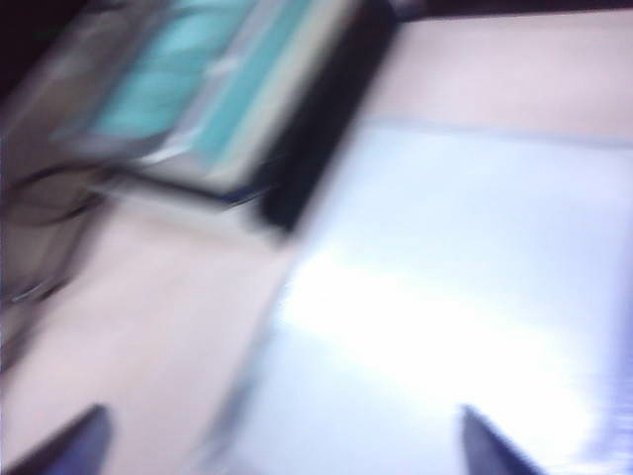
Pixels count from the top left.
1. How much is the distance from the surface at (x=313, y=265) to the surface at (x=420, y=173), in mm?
112 mm
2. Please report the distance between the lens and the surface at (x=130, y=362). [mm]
365 mm
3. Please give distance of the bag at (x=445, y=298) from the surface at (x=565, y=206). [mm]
99 mm
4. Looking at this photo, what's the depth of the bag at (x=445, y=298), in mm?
294 mm
